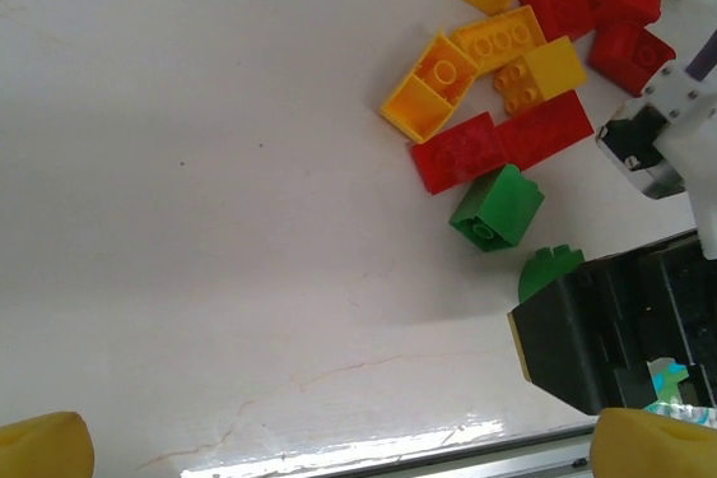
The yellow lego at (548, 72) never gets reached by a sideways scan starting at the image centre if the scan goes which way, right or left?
left
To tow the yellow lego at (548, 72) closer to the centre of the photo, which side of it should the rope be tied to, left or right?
left
